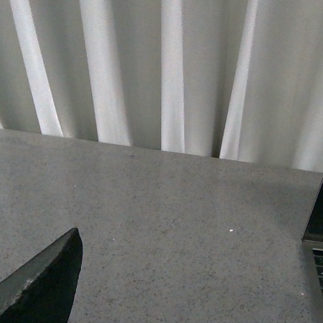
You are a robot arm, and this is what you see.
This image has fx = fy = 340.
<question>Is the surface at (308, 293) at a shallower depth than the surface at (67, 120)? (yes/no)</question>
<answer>yes</answer>
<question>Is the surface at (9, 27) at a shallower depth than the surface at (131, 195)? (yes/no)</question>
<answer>no</answer>
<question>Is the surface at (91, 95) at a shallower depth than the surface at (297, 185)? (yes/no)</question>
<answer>no</answer>
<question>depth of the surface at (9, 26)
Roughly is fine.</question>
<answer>around 27 in</answer>
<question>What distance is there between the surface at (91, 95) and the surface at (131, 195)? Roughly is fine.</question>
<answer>around 10 in</answer>
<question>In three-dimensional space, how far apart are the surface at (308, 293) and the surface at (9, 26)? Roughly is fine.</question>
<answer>around 28 in</answer>
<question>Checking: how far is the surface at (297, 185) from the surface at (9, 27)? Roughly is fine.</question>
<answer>around 25 in</answer>
